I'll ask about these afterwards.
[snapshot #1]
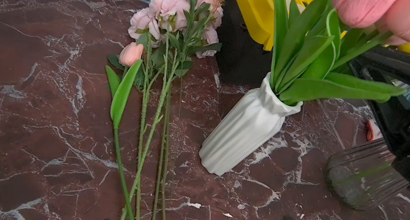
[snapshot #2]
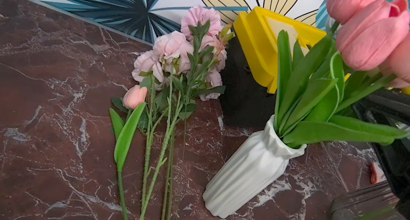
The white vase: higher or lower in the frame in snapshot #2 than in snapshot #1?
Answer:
lower
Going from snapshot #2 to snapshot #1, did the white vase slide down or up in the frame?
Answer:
up
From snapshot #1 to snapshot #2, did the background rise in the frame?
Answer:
no
